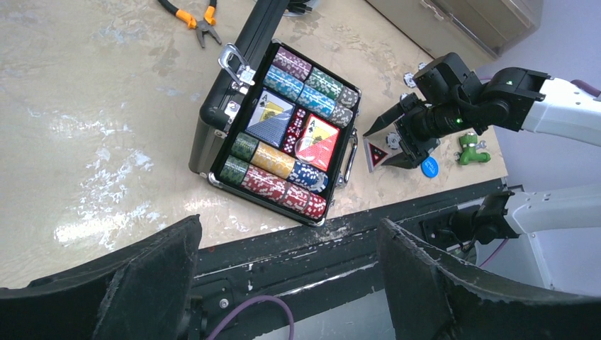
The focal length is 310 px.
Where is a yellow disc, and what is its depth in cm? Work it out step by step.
Location: (270, 159)
Edge pixels: (255, 152), (291, 170)
Apparent size = √((291 - 255)² + (170 - 152)²) = 40 px
Real size ≈ 6.6 cm
Depth = focal length × real size / apparent size = 310 × 6.6 / 40 = 51.1 cm
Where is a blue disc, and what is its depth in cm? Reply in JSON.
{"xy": [431, 170], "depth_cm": 69.9}
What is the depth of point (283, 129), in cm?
53.5
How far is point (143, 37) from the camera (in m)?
0.496
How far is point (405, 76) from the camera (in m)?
0.737
